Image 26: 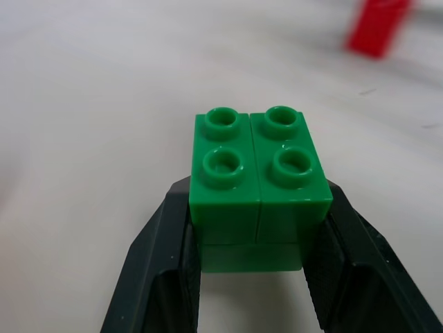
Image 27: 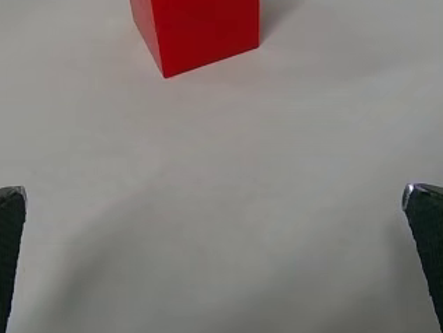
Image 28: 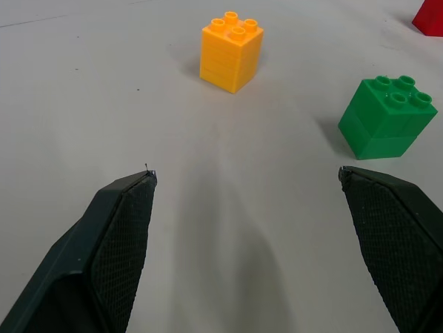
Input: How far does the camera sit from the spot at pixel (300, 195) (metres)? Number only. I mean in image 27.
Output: 0.130
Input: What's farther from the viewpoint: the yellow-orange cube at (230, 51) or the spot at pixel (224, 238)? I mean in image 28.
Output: yellow-orange cube at (230, 51)
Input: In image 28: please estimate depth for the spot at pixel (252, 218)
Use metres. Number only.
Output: 0.150
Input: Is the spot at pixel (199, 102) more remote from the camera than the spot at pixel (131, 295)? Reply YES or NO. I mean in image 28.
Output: YES
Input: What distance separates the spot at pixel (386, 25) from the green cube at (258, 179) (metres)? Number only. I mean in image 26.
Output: 0.202
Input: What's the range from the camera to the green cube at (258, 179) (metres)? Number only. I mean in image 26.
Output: 0.069
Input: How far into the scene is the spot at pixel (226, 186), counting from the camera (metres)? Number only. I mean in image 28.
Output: 0.162
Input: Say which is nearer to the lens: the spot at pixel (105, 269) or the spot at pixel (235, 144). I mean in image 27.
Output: spot at pixel (105, 269)
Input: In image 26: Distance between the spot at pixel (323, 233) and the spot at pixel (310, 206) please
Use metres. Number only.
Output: 0.010
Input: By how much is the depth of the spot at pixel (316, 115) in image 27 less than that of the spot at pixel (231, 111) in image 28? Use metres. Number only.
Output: 0.059
